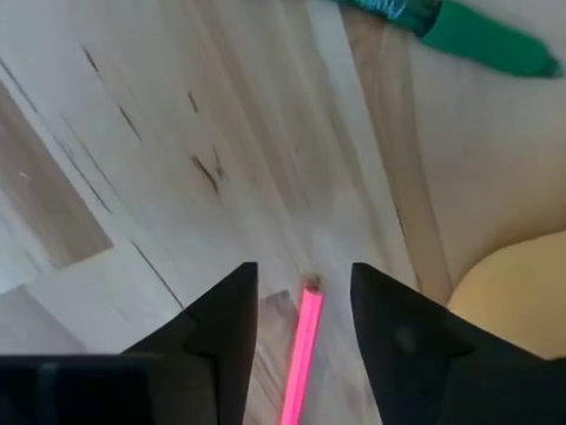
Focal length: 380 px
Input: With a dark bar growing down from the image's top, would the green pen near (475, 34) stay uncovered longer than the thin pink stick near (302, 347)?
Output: no
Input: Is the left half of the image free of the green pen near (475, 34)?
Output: yes
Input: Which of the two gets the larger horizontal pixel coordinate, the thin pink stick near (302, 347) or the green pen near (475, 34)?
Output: the green pen
